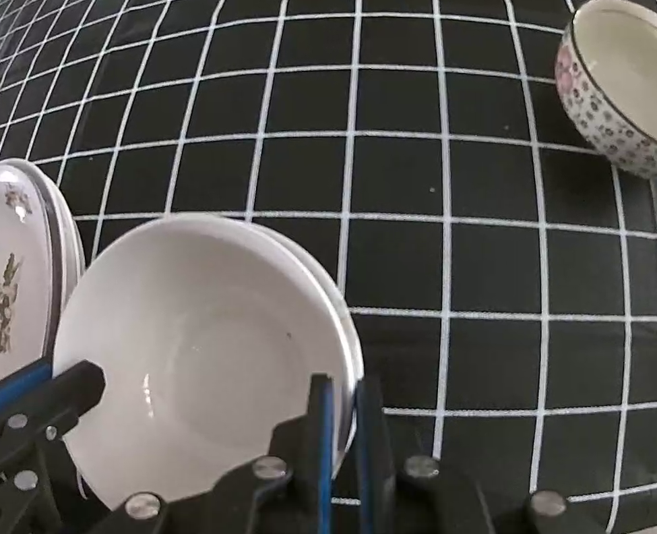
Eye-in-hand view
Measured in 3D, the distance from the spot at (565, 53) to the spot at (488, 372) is 165 millimetres.
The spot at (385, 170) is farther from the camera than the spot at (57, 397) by 97 millimetres.
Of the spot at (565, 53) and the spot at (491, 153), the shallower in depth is the spot at (565, 53).
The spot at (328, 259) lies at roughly 206 millimetres from the camera.
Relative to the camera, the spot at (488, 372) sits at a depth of 183 millimetres.
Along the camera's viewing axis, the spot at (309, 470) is 78 millimetres out.
